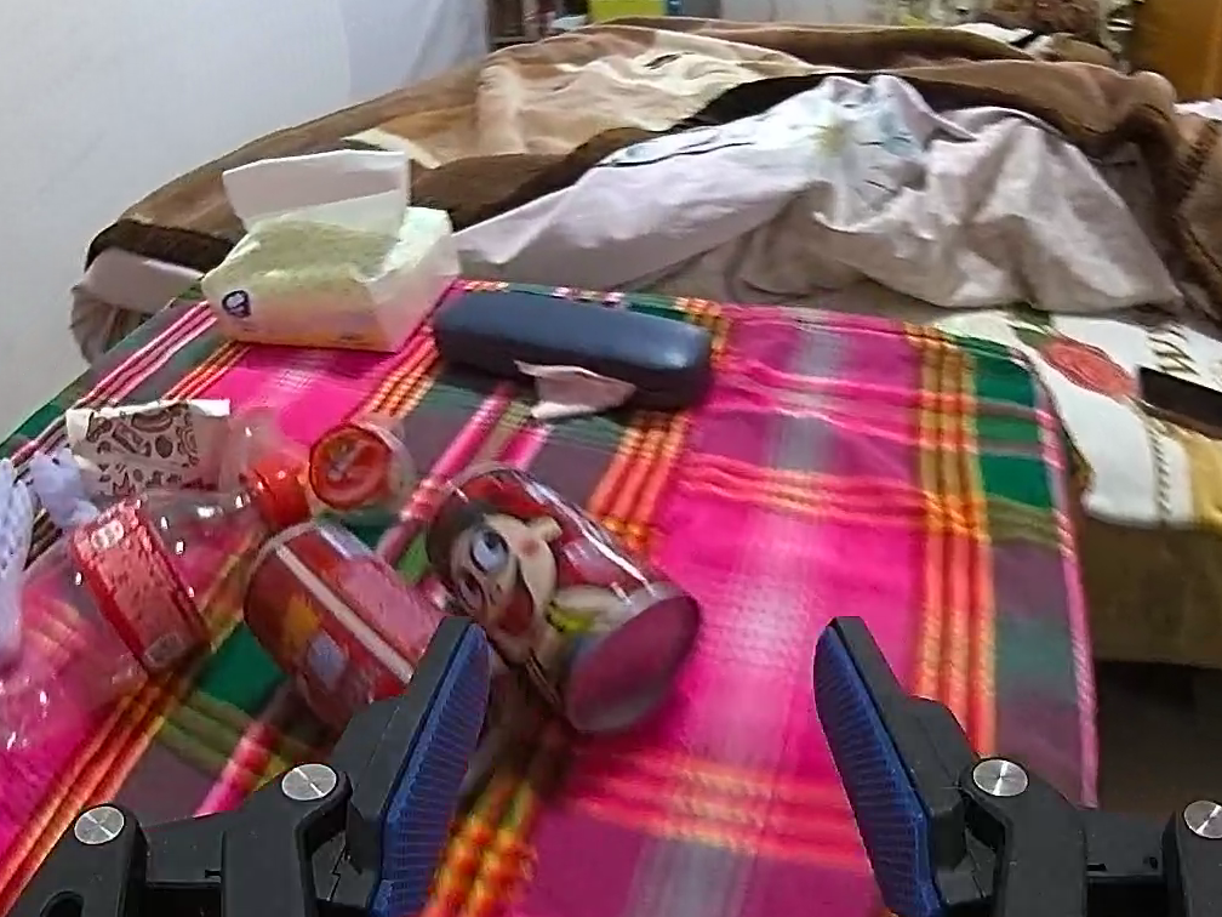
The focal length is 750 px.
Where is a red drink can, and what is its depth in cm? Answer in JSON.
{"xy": [570, 607], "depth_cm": 19.6}
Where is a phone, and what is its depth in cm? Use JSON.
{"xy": [1189, 404], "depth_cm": 52.0}
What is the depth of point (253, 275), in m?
0.390
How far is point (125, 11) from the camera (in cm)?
100.1
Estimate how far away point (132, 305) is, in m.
0.658
